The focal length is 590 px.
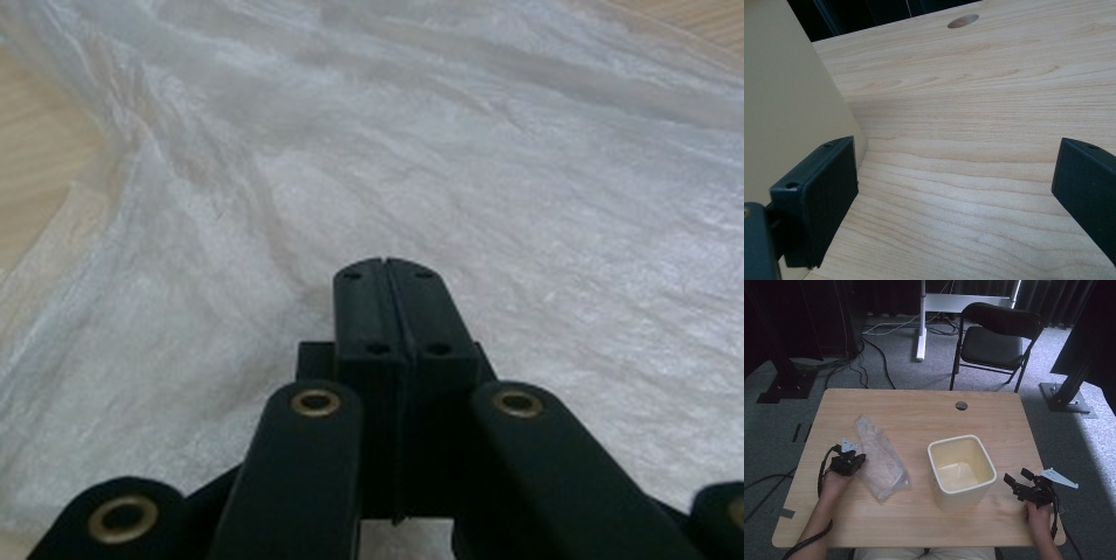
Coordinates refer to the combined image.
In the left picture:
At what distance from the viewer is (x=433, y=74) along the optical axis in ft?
0.503

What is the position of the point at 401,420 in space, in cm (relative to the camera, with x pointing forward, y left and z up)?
(7.7, -0.4, -1.9)

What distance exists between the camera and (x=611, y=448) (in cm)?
10.9

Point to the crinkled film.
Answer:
(509, 197)

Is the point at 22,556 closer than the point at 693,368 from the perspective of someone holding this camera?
Yes

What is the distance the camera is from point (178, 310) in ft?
0.372

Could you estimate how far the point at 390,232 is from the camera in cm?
12.8

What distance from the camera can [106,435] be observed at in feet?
0.329

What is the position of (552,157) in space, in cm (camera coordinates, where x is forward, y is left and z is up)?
(14.2, -4.2, 2.9)

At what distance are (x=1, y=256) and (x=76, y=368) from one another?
3.2cm

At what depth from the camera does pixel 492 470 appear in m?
0.066

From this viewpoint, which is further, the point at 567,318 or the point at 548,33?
the point at 548,33

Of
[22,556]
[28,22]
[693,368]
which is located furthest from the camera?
[28,22]

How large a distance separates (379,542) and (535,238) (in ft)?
0.235

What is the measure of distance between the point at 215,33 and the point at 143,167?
0.158ft

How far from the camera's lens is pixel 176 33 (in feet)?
0.503

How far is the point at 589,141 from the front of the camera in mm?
146

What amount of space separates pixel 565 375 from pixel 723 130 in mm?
83
